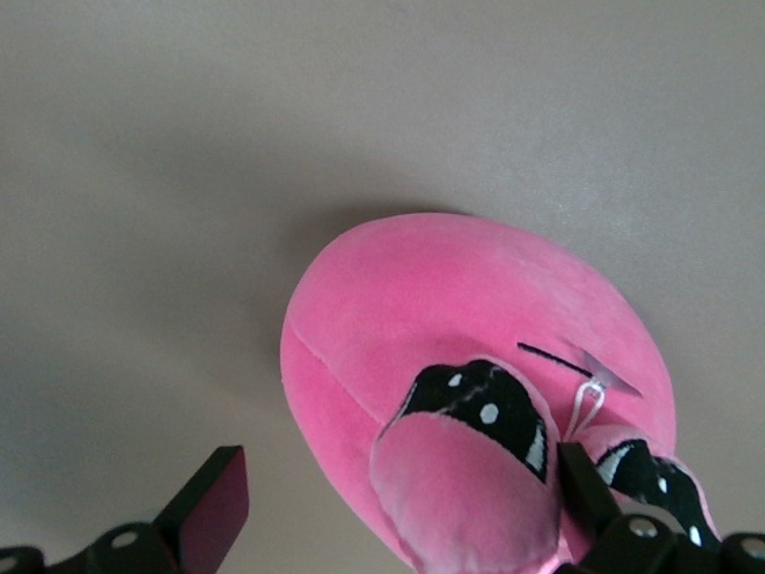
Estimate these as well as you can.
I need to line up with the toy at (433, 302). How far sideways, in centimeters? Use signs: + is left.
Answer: -1.0
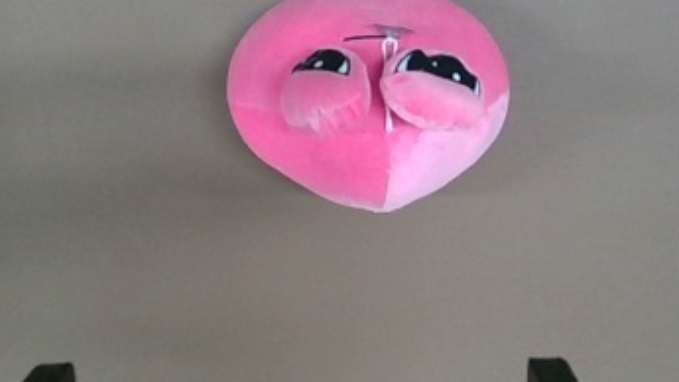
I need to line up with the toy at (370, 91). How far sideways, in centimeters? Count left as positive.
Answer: -2.3
